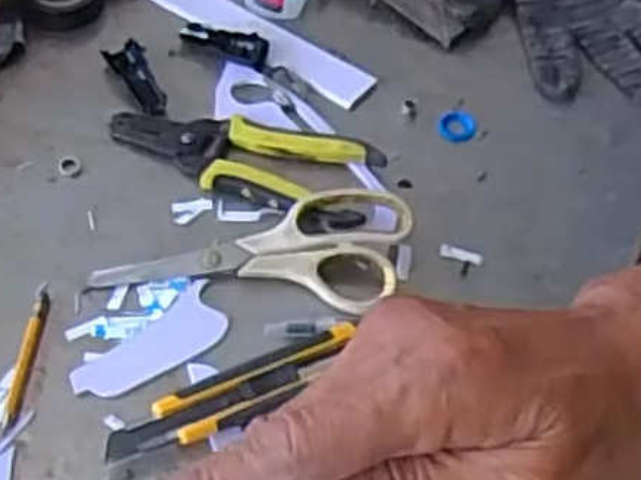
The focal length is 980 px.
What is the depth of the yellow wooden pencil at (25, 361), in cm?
56.2
